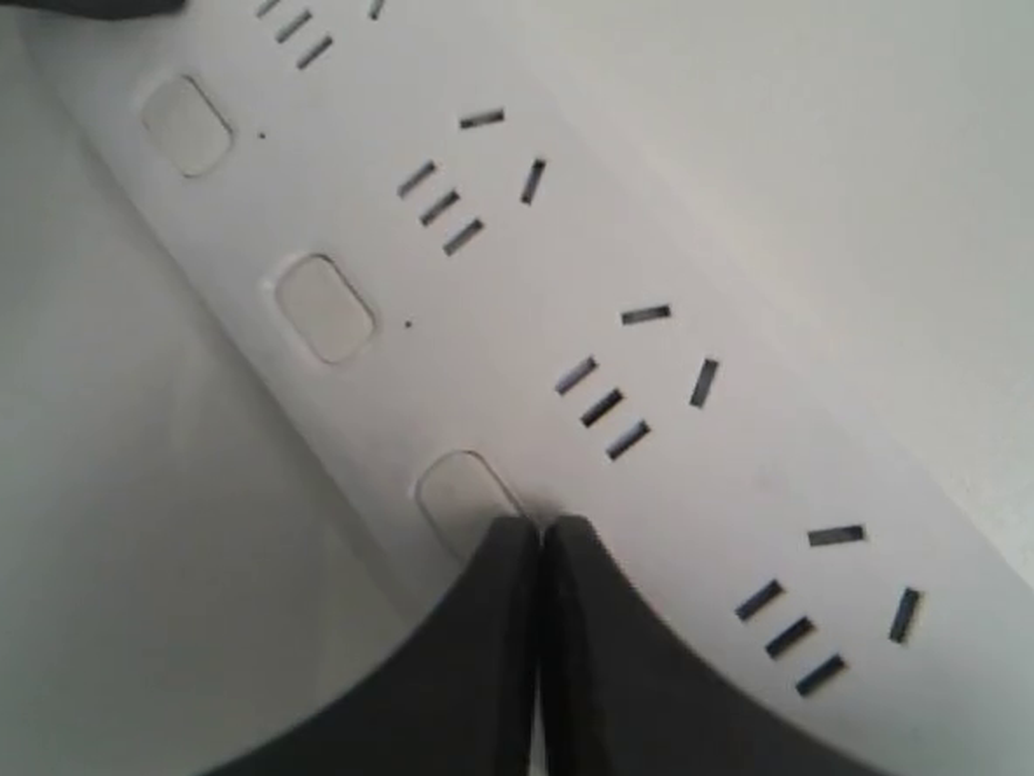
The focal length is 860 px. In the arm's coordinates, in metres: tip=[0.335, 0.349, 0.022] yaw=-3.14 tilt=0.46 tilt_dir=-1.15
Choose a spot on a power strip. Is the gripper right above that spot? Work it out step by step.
Power strip: pixel (549, 362)
Going straight down, the gripper lands at: (570, 586)
Error right in the picture ≈ -0.001 m
Error up in the picture ≈ 0.037 m
Picture right, in the arm's axes = (cos(yaw), sin(yaw)) = (cos(-3.14), sin(-3.14)) = (-1.000, -0.002)
Picture up, in the arm's axes = (-sin(yaw), cos(yaw)) = (0.002, -1.000)
Move = error right · picture right + error up · picture up = -0.001 · (-1.000, -0.002) + 0.037 · (0.002, -1.000) = (0.001, -0.037) m
Goal = tip + move = (0.335, 0.349) + (0.001, -0.037) = (0.336, 0.312) m
Distance to move = √(0.001² + (-0.037)²) = 0.037 m
Lined up (within 0.02 m)? 0.037 ≥ 0.02, so no
